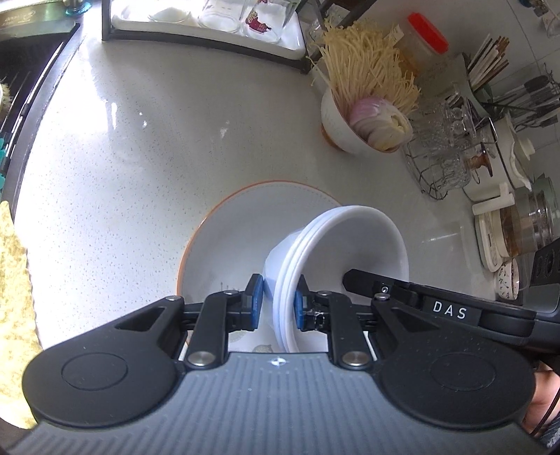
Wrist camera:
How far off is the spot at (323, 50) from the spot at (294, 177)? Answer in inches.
5.9 inches
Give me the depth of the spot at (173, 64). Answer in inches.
9.9 inches
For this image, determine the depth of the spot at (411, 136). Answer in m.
0.267 metres
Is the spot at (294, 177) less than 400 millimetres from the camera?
yes
